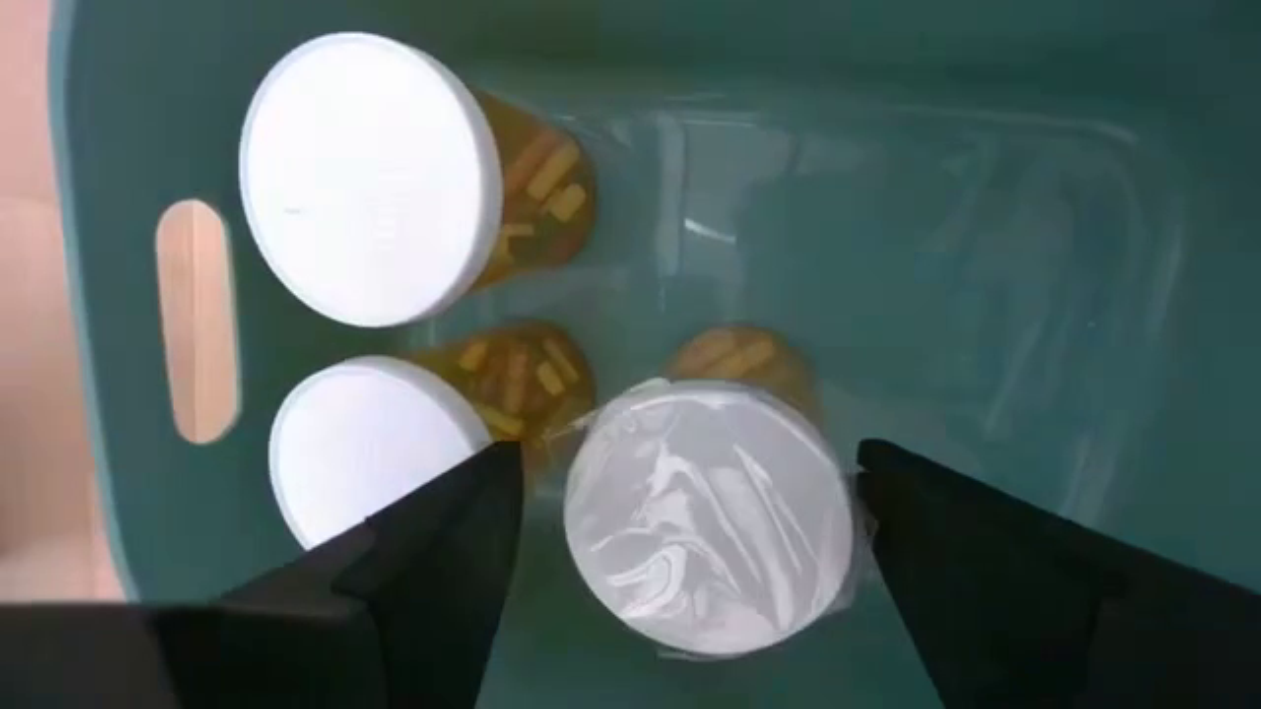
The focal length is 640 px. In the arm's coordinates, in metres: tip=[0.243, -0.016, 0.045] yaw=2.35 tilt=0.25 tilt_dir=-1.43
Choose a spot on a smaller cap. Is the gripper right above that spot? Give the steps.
Smaller cap: pixel (371, 451)
Spot straight below the gripper: (694, 472)
Gap right in the image ~ -0.052 m
Gap up in the image ~ 0.006 m
Image right, in the arm's axes = (cos(yaw), sin(yaw)) = (cos(2.35), sin(2.35)) = (-0.703, 0.711)
Image up, in the arm's axes = (-sin(yaw), cos(yaw)) = (-0.711, -0.703)
Move = gap right * image right + gap up * image up = -0.052 * (-0.703, 0.711) + 0.006 * (-0.711, -0.703) = (0.032, -0.041) m
New position = tip + move = (0.243, -0.016) + (0.032, -0.041) = (0.275, -0.057) m
Length of the move = sqrt(0.032**2 + (-0.041)**2) = 0.052 m
Lined up (within 0.02 m)? 0.052 >= 0.02, so no
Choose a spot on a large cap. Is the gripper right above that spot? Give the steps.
Large cap: pixel (369, 178)
Spot straight below the gripper: (694, 472)
Gap right in the image ~ -0.048 m
Gap up in the image ~ 0.049 m
Image right, in the arm's axes = (cos(yaw), sin(yaw)) = (cos(2.35), sin(2.35)) = (-0.703, 0.711)
Image up, in the arm's axes = (-sin(yaw), cos(yaw)) = (-0.711, -0.703)
Move = gap right * image right + gap up * image up = -0.048 * (-0.703, 0.711) + 0.049 * (-0.711, -0.703) = (-0.001, -0.069) m
New position = tip + move = (0.243, -0.016) + (-0.001, -0.069) = (0.242, -0.085) m
Length of the move = sqrt((-0.001)**2 + (-0.069)**2) = 0.069 m
Lined up (within 0.02 m)? 0.069 >= 0.02, so no
